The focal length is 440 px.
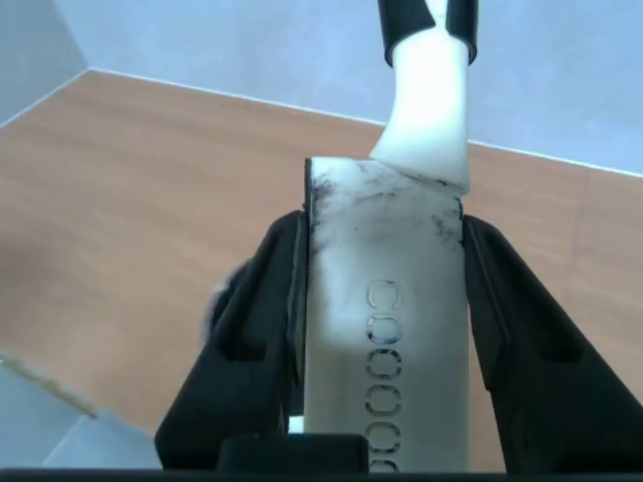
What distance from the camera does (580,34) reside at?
0.541 m

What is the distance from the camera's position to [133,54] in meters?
0.985

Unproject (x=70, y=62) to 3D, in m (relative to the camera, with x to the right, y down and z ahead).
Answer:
(-0.567, -0.405, 1.015)

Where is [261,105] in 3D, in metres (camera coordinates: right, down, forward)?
(-0.123, -0.283, 0.914)

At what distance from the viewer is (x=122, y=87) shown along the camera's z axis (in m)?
1.047

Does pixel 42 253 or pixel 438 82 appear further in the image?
pixel 42 253

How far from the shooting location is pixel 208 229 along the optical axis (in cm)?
71.8

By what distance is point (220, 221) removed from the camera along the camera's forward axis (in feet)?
2.386

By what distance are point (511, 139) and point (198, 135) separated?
0.611 metres

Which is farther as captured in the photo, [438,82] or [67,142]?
[67,142]

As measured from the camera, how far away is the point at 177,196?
2.601ft

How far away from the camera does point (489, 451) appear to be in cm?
41.6

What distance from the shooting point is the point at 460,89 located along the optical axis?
16.4 cm

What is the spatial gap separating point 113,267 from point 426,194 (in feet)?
2.134

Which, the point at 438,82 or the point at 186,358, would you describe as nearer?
the point at 438,82

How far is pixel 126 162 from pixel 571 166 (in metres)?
0.825

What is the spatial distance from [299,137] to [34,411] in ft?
3.332

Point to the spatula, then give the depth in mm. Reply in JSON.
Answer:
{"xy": [387, 350], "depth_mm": 129}
